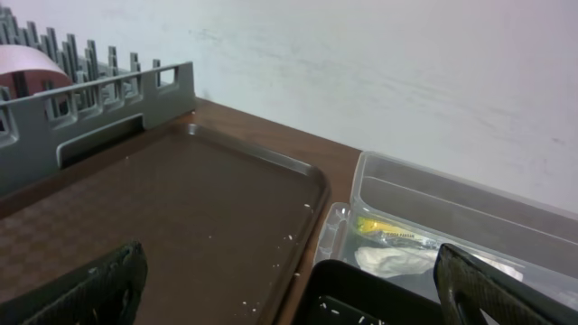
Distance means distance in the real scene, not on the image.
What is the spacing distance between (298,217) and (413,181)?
149mm

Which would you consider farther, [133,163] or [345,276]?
[133,163]

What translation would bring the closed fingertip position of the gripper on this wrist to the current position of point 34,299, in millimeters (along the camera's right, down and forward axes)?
(-54, -5, -32)

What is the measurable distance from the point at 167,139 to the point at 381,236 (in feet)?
1.19

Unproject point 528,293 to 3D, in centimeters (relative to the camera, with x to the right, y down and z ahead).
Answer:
(5.3, 2.9, 6.4)

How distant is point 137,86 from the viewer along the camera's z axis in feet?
1.51

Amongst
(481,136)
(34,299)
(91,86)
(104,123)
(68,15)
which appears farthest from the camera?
(68,15)

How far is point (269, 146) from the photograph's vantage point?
0.54m

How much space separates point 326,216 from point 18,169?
36.1cm

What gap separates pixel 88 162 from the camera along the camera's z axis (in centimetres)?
38.8

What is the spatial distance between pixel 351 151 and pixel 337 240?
0.27m

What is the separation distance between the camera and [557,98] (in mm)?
465

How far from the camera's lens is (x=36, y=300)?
6.2 cm

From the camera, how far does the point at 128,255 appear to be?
8.6cm

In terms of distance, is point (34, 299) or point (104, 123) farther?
point (104, 123)

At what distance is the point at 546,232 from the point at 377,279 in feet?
0.73

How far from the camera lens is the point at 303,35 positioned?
0.56 meters

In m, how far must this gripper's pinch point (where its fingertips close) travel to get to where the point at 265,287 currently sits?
0.21

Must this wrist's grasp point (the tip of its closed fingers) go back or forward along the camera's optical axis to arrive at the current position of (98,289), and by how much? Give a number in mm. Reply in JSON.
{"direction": "back", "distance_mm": 22}

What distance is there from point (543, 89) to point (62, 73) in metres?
0.71

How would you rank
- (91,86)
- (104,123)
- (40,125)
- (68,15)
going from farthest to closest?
(68,15) > (104,123) > (91,86) > (40,125)

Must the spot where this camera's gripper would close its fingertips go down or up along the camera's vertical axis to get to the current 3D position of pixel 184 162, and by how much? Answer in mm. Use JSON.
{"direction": "up", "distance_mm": 32}

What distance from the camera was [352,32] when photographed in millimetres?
526

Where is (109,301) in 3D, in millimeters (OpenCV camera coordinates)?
(-47, 37, 77)

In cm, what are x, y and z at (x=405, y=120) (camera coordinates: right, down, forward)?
(22.6, -7.7, 55.2)

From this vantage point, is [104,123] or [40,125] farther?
[104,123]

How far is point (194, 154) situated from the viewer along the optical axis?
0.46 meters
